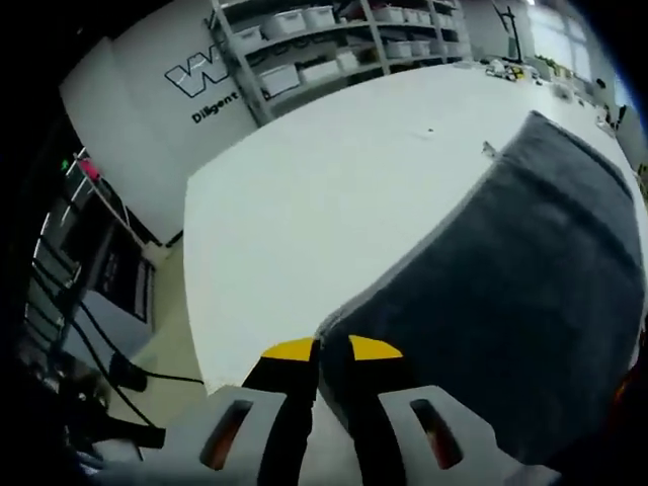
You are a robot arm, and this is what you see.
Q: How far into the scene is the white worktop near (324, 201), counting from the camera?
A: 10.7 inches
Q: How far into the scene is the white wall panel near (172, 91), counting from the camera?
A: 50.7 inches
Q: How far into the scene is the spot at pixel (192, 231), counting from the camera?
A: 13.8 inches
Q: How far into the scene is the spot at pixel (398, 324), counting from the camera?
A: 5.7 inches
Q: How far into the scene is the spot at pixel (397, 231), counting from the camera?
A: 8.1 inches
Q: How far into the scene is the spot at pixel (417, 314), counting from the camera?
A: 5.7 inches
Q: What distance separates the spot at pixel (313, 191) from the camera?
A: 11.5 inches
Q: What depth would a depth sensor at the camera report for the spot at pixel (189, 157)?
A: 69.4 inches
